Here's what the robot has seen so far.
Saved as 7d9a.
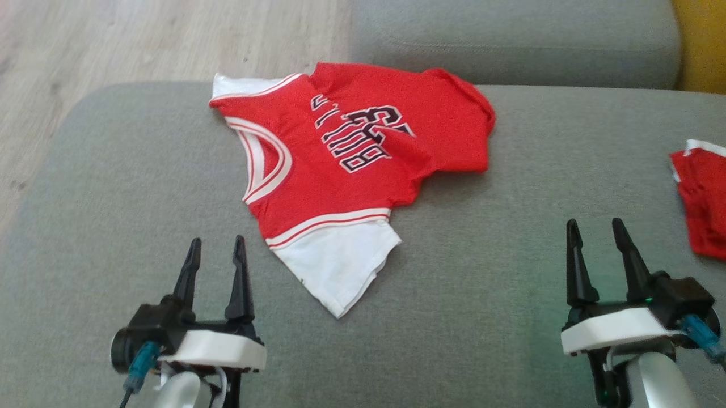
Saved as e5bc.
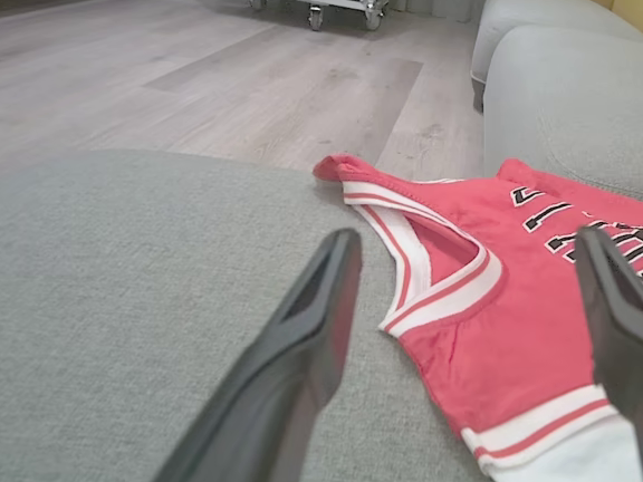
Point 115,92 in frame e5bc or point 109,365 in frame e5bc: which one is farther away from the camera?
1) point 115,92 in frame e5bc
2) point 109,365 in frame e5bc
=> 1
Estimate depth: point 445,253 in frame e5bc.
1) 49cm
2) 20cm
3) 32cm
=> 3
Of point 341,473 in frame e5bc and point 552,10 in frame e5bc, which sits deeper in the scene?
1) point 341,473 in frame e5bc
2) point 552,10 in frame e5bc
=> 2
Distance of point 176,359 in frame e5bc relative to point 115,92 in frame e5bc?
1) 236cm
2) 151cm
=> 2
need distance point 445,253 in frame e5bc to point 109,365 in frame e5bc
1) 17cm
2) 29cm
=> 1
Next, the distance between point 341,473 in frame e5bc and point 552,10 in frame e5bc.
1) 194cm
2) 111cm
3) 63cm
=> 1
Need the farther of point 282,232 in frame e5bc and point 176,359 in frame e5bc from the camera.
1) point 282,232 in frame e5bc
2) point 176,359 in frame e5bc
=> 1
